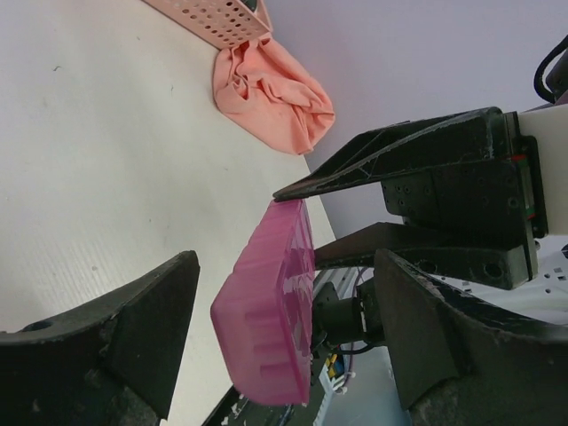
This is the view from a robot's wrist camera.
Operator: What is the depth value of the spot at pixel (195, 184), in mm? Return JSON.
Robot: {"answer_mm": 375}
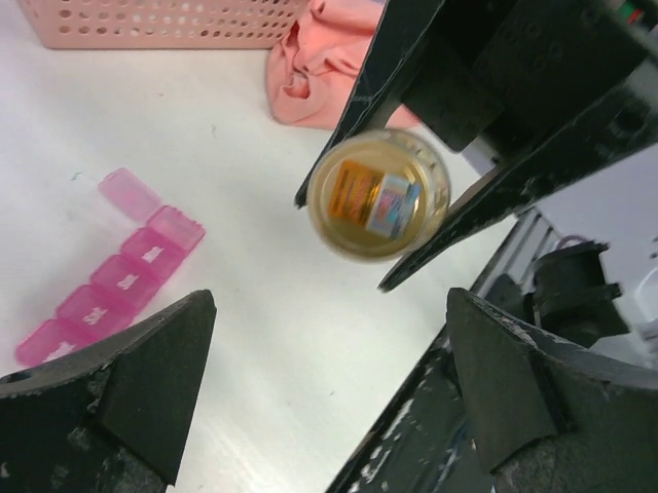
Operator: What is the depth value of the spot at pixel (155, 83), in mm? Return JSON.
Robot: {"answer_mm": 390}
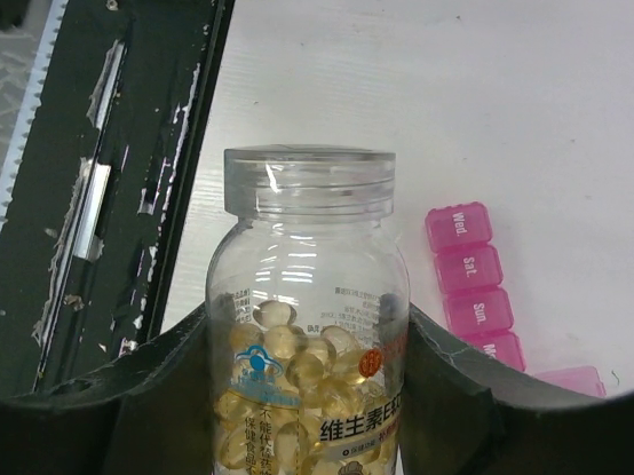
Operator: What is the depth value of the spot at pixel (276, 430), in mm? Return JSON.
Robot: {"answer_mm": 90}
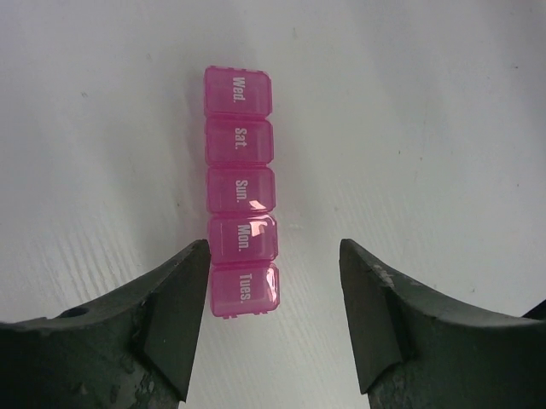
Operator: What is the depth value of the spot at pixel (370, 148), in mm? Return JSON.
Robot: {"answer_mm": 248}
